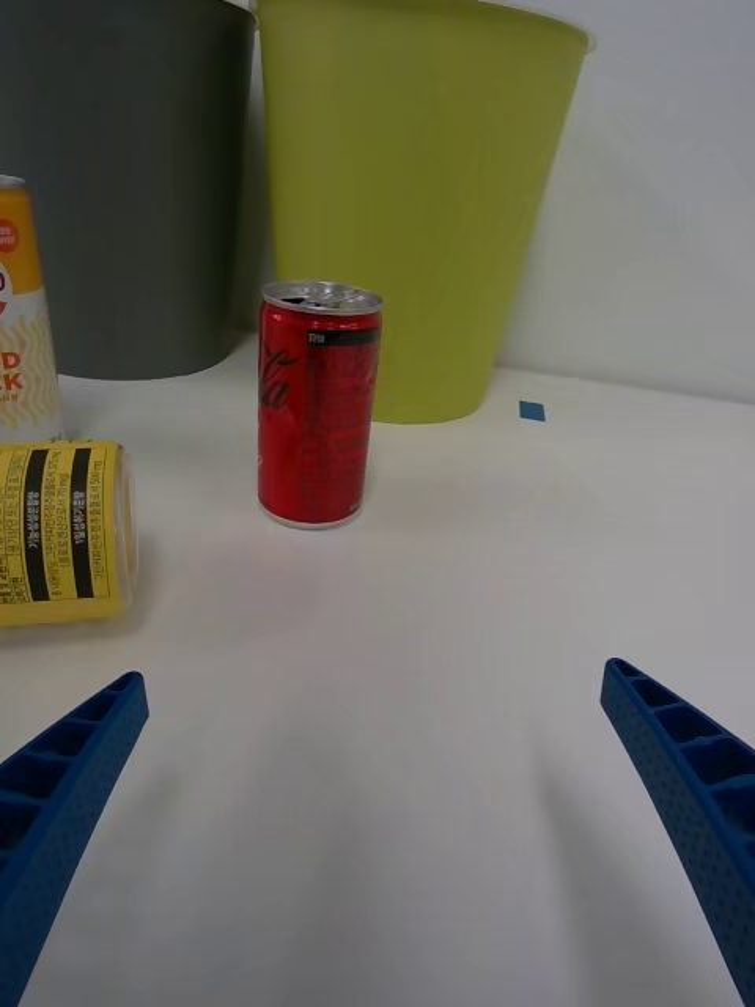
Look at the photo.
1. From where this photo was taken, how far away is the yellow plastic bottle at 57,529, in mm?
approximately 190 millimeters
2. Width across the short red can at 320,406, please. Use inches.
approximately 2.0 inches
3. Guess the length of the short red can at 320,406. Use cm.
approximately 11.4 centimeters
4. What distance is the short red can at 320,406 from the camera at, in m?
approximately 0.262 meters
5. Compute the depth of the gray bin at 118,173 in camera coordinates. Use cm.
approximately 36.3 centimeters
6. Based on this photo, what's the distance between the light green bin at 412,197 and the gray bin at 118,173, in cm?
approximately 17.7 centimeters
